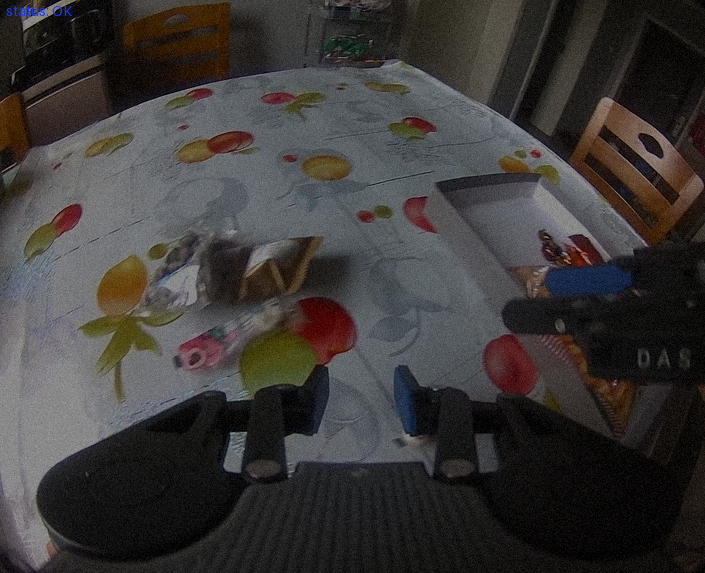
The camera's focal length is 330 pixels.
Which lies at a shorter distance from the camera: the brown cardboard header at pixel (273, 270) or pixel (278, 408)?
pixel (278, 408)
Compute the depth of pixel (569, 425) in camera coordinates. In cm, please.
6.9
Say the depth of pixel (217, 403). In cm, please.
8.6
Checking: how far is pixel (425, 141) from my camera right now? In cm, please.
42.1
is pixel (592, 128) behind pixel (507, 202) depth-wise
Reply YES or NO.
YES
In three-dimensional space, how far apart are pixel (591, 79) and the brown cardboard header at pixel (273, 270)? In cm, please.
384.5
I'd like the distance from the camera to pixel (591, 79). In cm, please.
215.5
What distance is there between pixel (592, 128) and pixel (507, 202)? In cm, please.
79.6
